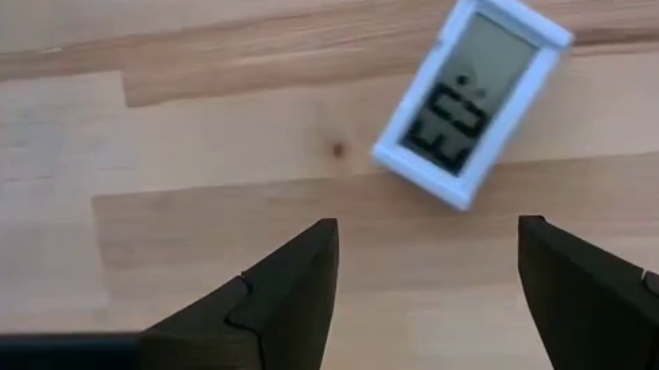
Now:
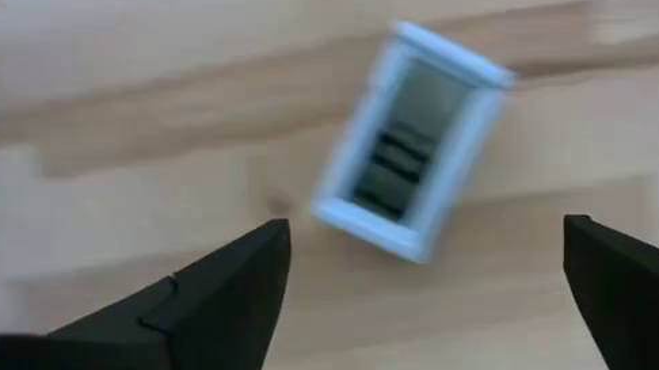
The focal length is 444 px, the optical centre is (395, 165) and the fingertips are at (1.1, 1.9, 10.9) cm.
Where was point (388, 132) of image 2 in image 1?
[450, 85]
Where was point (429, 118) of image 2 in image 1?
[491, 75]
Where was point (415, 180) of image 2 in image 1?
[472, 134]
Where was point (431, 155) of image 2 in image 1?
[489, 111]
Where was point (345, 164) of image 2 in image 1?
[406, 113]
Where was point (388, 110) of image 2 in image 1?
[451, 63]
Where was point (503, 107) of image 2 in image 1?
[562, 69]
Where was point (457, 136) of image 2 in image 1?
[515, 94]
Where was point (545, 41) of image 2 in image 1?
[613, 8]
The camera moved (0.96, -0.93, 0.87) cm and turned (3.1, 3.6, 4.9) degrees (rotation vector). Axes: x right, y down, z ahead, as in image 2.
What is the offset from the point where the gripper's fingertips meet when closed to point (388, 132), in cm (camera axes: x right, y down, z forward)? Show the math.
Same point in image 1: (450, 85)
Lens distortion: small
Without the rotation = (450, 85) rotated by (-3.1, -3.6, -4.9) degrees = (416, 107)
Shift in x = 416 - 388 = 28 px
Pixels from centre = 416 - 395 = 21 px
Depth = (focal length * move right - pixels from centre * move ahead) / shift = (444 * 0.96 - 21 * 0.87) / 28 = (426.24 - 18.27) / 28 = 407.97 / 28 = 14.6 cm
Right of the camera = (x - centre x) * depth / focal length = (388 - 395) * 14.6 / 444 = -0.2 cm
Down from the camera = (y - centre y) * depth / focal length = (132 - 165) * 14.6 / 444 = -1.1 cm
Offset = (right, down, depth) - fingertips = (-0.2, -1.1, 14.6) - (1.1, 1.9, 10.9) = (-1.3, -3.0, 3.7) cm
Would closing now pinch that exact spot? no
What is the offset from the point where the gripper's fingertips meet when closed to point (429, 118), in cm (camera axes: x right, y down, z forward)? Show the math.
Same point in image 1: (491, 75)
Lens distortion: small
Without the rotation = (491, 75) rotated by (-3.1, -3.6, -4.9) degrees = (455, 94)
Shift in x = 455 - 429 = 26 px
Pixels from centre = 455 - 395 = 60 px
Depth = (focal length * move right - pixels from centre * move ahead) / shift = (444 * 0.96 - 60 * 0.87) / 26 = (426.24 - 52.2) / 26 = 374.04 / 26 = 14.4 cm
Right of the camera = (x - centre x) * depth / focal length = (429 - 395) * 14.4 / 444 = 1.1 cm
Down from the camera = (y - centre y) * depth / focal length = (118 - 165) * 14.4 / 444 = -1.5 cm
Offset = (right, down, depth) - fingertips = (1.1, -1.5, 14.4) - (1.1, 1.9, 10.9) = (0.0, -3.4, 3.5) cm
Would closing now pinch that exact spot? no
